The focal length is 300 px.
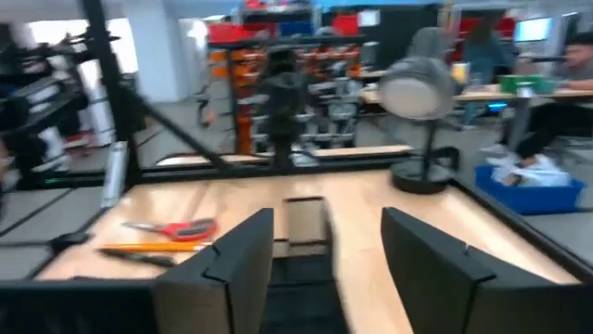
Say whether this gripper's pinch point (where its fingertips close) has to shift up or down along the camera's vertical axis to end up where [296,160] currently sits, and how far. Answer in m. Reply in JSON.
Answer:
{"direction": "up", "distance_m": 0.037}

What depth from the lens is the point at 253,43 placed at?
2.329 meters

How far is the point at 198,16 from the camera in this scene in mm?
4416

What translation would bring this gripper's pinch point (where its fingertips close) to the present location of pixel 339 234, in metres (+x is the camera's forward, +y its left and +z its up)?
(0.379, -0.056, -0.088)

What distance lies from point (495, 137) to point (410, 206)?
3230 millimetres

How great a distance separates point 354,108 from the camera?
7.473 feet

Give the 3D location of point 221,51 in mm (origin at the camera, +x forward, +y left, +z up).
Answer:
(2412, 618, 943)

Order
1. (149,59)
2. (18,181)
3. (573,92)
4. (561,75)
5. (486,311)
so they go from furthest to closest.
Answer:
(149,59) → (561,75) → (573,92) → (18,181) → (486,311)

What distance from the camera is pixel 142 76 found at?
175.48 inches

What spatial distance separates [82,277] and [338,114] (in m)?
2.039

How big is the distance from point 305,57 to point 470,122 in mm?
2665

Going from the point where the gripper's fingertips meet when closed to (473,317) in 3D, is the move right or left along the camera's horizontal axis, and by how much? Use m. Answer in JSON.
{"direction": "right", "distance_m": 0.023}

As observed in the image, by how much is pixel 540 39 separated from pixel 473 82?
2.021 m

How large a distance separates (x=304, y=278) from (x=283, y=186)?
29.6cm

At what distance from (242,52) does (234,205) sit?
2000mm

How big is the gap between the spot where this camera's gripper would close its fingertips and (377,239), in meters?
0.391

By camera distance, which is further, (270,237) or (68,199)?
(68,199)

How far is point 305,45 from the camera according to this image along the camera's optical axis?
82.60 inches

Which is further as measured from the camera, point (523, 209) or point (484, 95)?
point (484, 95)

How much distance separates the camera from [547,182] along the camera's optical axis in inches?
80.11

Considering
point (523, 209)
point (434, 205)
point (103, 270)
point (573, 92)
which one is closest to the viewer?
point (103, 270)

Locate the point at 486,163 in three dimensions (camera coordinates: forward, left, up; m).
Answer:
(2.393, -1.514, 0.038)

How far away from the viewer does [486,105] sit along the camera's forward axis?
148.26 inches

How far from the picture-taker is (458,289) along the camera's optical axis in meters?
0.062

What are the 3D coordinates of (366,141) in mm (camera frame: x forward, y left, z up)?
(3262, -739, 293)

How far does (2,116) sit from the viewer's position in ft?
2.049

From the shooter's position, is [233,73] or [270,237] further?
[233,73]
